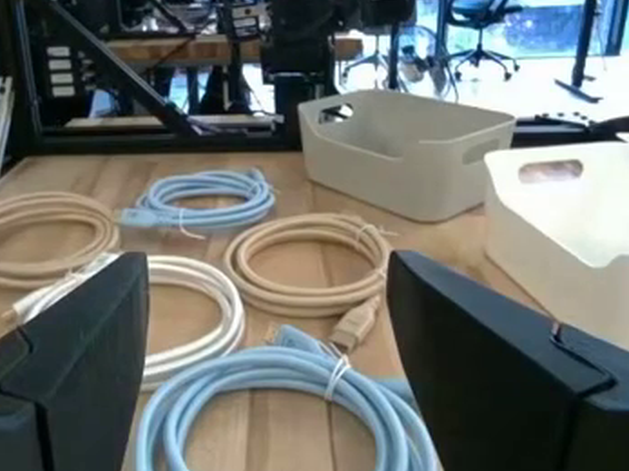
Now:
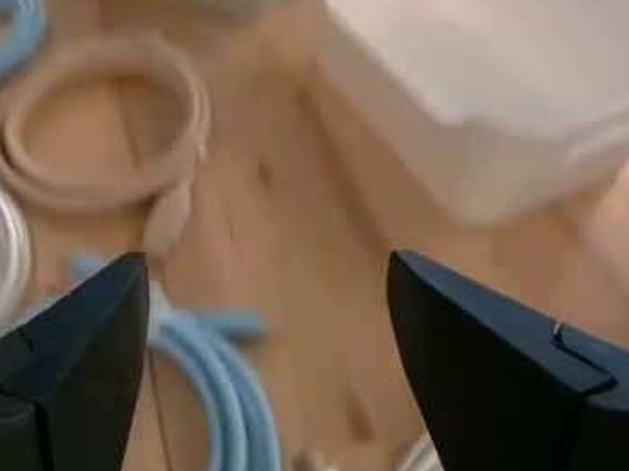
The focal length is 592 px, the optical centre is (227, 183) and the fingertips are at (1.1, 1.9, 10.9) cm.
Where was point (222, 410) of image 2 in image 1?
[390, 442]
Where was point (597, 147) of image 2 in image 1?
out of view
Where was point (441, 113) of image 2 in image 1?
[590, 261]
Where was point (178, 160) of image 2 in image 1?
[366, 289]
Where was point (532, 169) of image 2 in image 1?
out of view
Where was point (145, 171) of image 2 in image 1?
[338, 290]
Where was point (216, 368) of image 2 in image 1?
[388, 411]
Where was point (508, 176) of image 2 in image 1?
out of view
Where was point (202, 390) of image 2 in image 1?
[375, 427]
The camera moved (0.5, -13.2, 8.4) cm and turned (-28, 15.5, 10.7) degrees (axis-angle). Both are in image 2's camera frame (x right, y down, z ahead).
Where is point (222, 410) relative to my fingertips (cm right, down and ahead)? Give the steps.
Match in image 1: (390, 442)
Lens distortion: small
With the camera's turn undone = (390, 442) rotated by (28, -15.5, -10.7) degrees = (232, 118)
Shift in y = 118 - 410 = -292 px
Pixels from centre = 118 - 183 = -65 px
Depth = (focal length × move down - pixels from centre × move ahead) / shift = (592 × (-13.2) - (-65) × 8.4) / (-292) = (-7814.4 - (-546)) / (-292) = -7268.4 / (-292) = 24.9 cm
Right of the camera = (x - centre x) × depth / focal length = (222 - 227) × 24.9 / 592 = -0.2 cm
Down from the camera = (y - centre y) × depth / focal length = (410 - 183) × 24.9 / 592 = 9.5 cm
Offset = (right, down, depth) - fingertips = (-0.2, 9.5, 24.9) - (1.1, 1.9, 10.9) = (-1.3, 7.6, 14.0) cm
Between the fingers? no
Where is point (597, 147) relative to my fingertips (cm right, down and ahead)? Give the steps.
Match in image 1: out of view, so can't triangulate
Estimated depth ≈ 27.8 cm
Right of the camera ≈ 17.6 cm
Down from the camera ≈ -1.7 cm
Offset = (right, down, depth) - fingertips = (17.6, -1.7, 27.8) - (1.1, 1.9, 10.9) = (16.5, -3.6, 16.9) cm
Between the fingers? no
